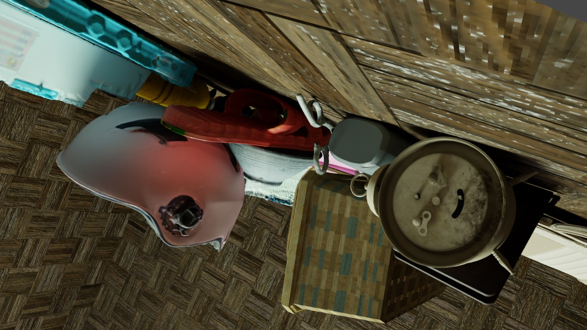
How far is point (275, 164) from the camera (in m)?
0.533
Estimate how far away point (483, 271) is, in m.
0.343
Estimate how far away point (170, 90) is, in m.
0.652
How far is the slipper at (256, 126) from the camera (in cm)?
51.8
